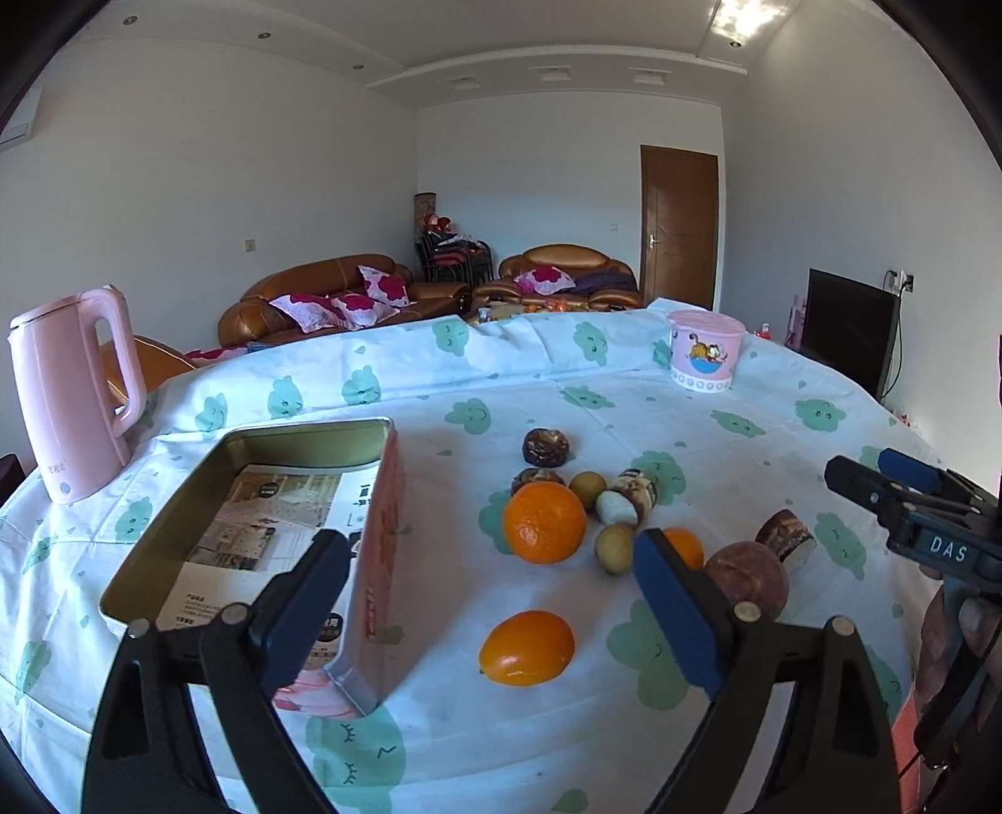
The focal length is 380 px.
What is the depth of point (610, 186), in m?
3.380
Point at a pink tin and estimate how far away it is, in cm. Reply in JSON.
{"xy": [704, 337], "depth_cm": 38.2}
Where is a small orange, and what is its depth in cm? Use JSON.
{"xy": [544, 521], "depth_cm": 19.4}
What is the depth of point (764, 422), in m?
0.343
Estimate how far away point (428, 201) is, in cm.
396.0
